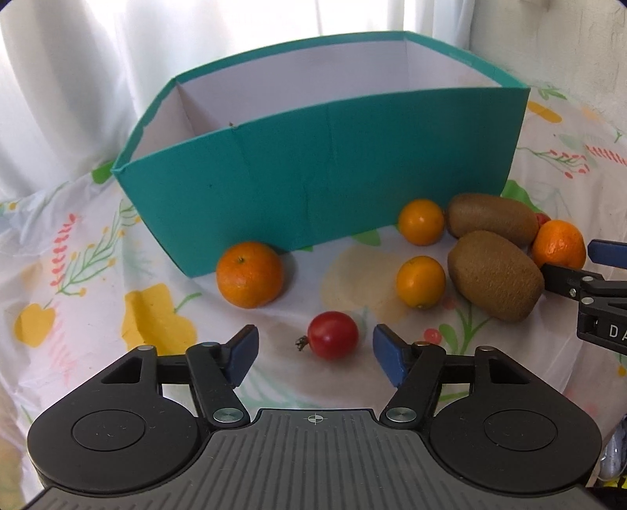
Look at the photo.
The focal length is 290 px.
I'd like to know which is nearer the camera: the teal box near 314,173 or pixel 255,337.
pixel 255,337
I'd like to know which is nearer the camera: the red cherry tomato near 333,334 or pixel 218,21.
the red cherry tomato near 333,334
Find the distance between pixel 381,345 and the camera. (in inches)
roughly 4.8 in
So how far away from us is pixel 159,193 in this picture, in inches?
roughly 6.0 in
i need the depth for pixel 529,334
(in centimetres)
roughly 15.2 cm
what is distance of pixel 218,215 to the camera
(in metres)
roughly 0.176 m
